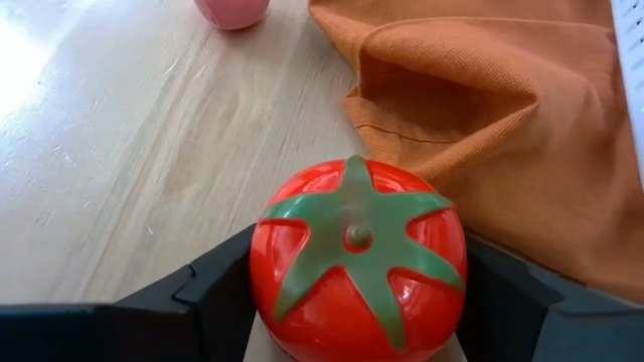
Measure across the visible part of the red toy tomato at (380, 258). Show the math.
Physical size ~ 5.1 cm
Edge pixels: (251, 258), (465, 258)
Size in the image = 465 - 251 = 214 px
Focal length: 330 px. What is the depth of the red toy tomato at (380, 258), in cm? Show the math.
Distance = focal length * physical size / size in the image = 330 * 5.1 / 214 = 7.9 cm
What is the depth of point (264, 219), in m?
0.08
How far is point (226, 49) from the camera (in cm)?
14.0
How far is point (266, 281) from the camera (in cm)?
7.5
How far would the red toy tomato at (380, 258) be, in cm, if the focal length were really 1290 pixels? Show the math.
Distance = focal length * physical size / size in the image = 1290 * 5.1 / 214 = 30.7 cm
